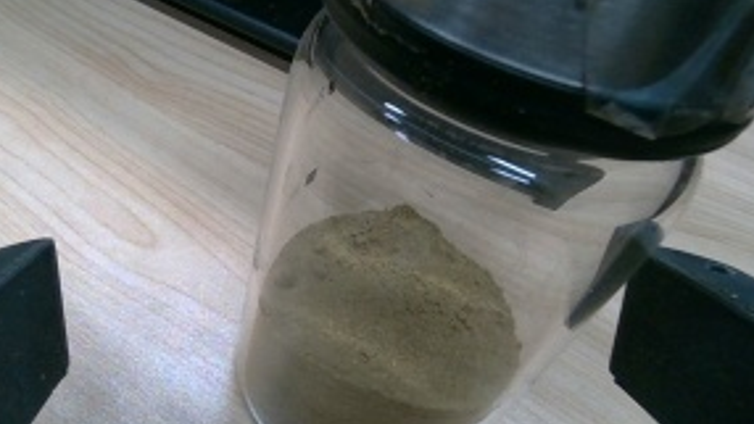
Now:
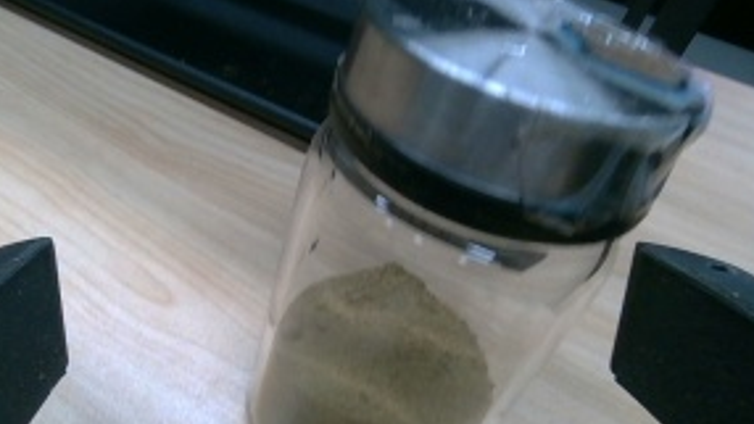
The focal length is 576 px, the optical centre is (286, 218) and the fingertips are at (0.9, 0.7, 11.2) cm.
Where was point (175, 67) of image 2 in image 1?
out of view
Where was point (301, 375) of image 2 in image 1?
[292, 328]
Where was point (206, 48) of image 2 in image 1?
out of view
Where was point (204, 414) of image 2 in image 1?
[185, 371]
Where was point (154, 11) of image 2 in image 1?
out of view
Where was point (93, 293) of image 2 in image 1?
[67, 234]
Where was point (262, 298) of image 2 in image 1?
[254, 241]
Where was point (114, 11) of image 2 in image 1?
out of view
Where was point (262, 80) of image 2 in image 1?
[268, 5]
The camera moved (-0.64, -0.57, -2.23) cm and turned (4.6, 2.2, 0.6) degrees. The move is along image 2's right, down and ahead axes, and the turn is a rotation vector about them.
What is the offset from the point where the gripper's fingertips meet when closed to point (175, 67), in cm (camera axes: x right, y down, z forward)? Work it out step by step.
Same point in image 1: out of view, so can't triangulate
Depth by eye ≈ 28.0 cm
Right of the camera = (x - centre x) · depth / focal length = (175 - 286) · 28.0 / 576 = -5.4 cm
Down from the camera = (y - centre y) · depth / focal length = (67 - 218) · 28.0 / 576 = -7.3 cm
From the fingertips = (right, down, depth) - fingertips = (-5.4, -7.3, 28.0) - (0.9, 0.7, 11.2) = (-6.3, -8.0, 16.8) cm
Between the fingers? no
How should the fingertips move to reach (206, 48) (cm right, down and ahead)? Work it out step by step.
Same point in image 1: out of view, so can't triangulate
Depth by eye ≈ 29.7 cm
Right of the camera = (x - centre x) · depth / focal length = (206 - 286) · 29.7 / 576 = -4.1 cm
Down from the camera = (y - centre y) · depth / focal length = (48 - 218) · 29.7 / 576 = -8.8 cm
From the fingertips = (right, down, depth) - fingertips = (-4.1, -8.8, 29.7) - (0.9, 0.7, 11.2) = (-5.0, -9.5, 18.5) cm
Between the fingers? no
